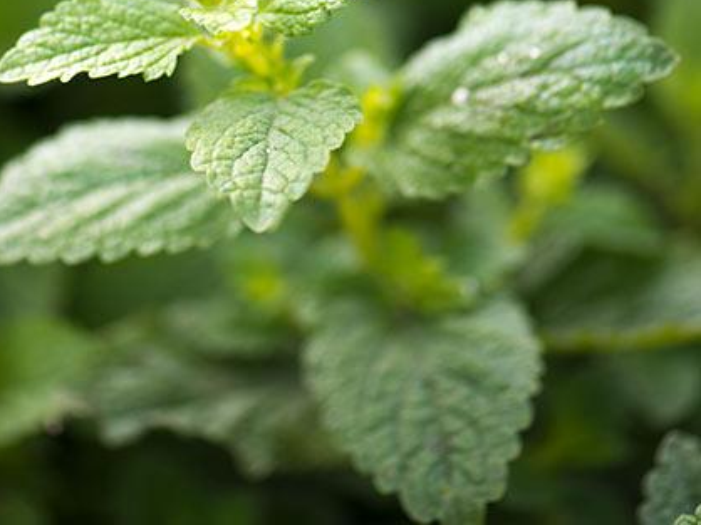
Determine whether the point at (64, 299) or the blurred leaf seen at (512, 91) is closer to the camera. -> The blurred leaf seen at (512, 91).
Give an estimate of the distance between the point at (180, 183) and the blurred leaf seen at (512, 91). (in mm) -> Approx. 56 mm.
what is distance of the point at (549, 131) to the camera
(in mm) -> Approx. 310 mm.
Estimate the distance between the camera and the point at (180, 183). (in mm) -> Approx. 322 mm.
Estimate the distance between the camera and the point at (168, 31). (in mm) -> Approx. 302 mm.
